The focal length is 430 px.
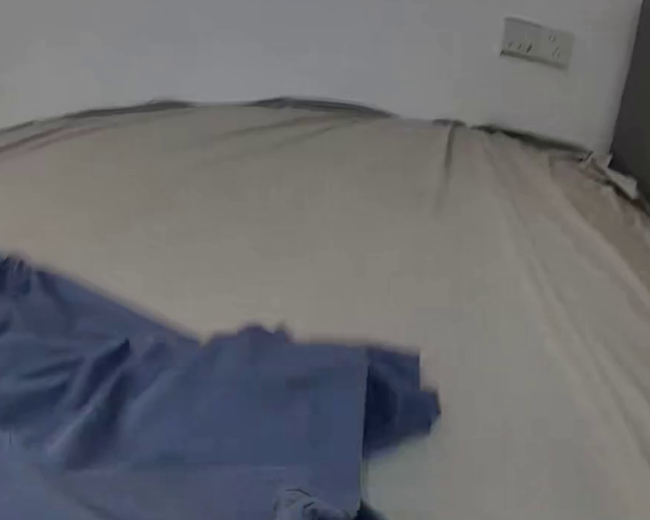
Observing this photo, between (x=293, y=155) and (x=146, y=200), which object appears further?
(x=293, y=155)

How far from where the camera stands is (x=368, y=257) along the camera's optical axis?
511 mm

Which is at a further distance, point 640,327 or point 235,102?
point 235,102

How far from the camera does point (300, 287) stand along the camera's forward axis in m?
0.458

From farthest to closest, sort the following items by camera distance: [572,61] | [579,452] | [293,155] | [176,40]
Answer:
1. [176,40]
2. [572,61]
3. [293,155]
4. [579,452]

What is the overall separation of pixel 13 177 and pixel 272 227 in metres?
0.677

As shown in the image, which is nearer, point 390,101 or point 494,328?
point 494,328

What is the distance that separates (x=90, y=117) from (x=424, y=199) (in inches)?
39.98

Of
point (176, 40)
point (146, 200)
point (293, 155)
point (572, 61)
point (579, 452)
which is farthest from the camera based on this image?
point (176, 40)

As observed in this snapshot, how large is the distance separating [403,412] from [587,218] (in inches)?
22.51

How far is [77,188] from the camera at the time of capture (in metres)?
0.700

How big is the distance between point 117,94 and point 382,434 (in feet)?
4.081

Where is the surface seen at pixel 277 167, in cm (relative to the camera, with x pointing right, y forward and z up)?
(-8.0, 73.9, 16.4)

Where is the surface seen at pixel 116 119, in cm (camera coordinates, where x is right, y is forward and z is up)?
(-55.8, 107.2, 42.0)

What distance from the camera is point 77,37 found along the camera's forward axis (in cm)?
103.0

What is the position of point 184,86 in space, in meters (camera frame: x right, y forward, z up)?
(-0.375, 1.117, 0.507)

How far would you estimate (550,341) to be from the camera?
0.407m

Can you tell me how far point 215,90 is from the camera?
1.119 metres

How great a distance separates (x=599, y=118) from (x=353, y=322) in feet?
3.322

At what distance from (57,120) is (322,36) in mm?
831

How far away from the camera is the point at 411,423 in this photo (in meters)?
0.311

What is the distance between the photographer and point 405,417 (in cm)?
31.0

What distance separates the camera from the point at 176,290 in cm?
45.1
